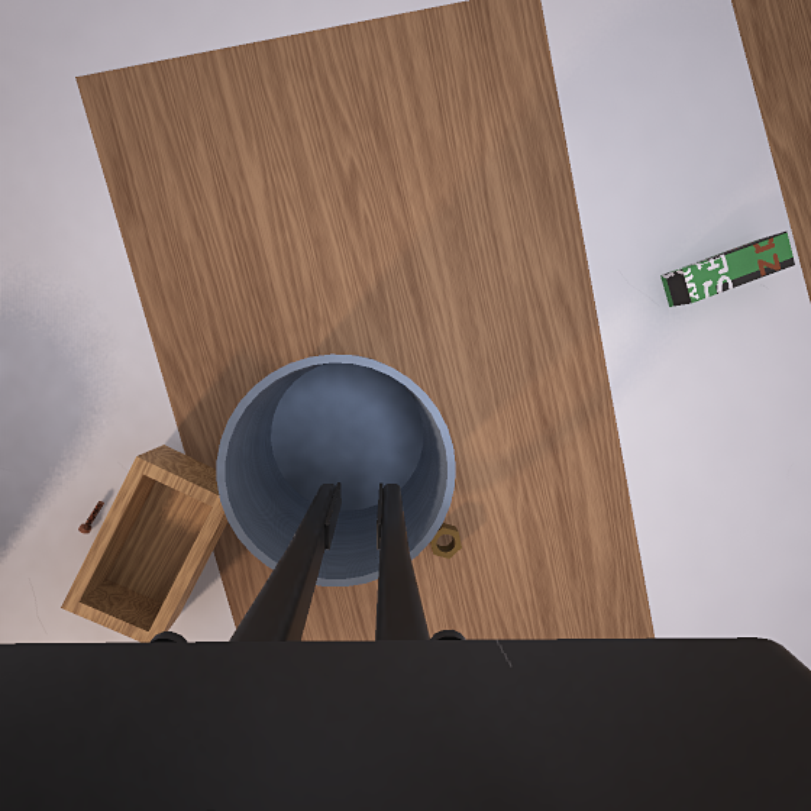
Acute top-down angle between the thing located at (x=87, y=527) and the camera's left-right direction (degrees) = 57
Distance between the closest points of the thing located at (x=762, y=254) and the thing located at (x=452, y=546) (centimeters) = 17
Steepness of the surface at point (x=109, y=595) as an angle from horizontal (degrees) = 90
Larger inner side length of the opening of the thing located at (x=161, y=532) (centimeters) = 7
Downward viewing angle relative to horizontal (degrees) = 83
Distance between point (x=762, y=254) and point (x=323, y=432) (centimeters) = 25
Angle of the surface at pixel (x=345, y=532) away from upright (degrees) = 0
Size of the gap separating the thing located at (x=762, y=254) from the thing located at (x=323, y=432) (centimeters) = 15
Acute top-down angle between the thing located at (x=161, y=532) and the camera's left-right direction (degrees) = 62
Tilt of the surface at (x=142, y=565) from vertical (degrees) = 90
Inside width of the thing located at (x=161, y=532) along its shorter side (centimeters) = 4
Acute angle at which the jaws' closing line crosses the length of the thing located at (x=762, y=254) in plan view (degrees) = 20
